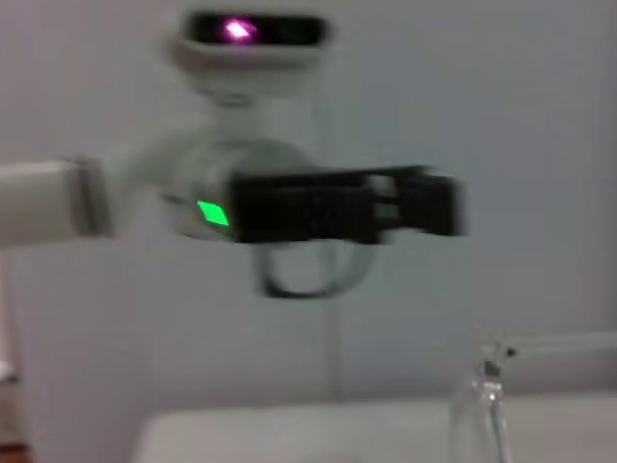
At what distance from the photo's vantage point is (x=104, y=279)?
76.4cm

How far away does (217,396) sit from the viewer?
0.81 meters

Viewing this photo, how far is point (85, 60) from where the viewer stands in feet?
2.35

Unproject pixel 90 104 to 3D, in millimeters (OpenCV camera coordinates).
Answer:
(-224, -131, 727)

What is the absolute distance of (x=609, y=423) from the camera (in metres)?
0.73

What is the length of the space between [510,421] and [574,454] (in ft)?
0.25

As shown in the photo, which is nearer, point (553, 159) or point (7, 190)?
point (7, 190)

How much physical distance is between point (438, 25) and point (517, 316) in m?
0.35

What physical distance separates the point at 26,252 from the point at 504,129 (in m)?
0.54

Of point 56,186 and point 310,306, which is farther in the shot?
point 310,306

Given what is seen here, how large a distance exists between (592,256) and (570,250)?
0.093 feet

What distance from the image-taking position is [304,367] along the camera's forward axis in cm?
81.7

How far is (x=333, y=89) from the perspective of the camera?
75.5 centimetres

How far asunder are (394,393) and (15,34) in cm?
57.1

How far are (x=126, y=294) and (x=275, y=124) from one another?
24.9 cm

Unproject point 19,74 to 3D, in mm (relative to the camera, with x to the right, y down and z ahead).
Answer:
(-288, -157, 712)

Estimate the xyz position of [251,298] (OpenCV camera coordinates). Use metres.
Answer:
(-0.064, 0.077, 0.791)

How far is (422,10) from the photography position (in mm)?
750

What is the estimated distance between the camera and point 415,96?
2.518 feet

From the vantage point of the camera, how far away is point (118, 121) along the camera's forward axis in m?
0.73

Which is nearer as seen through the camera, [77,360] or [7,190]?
[7,190]
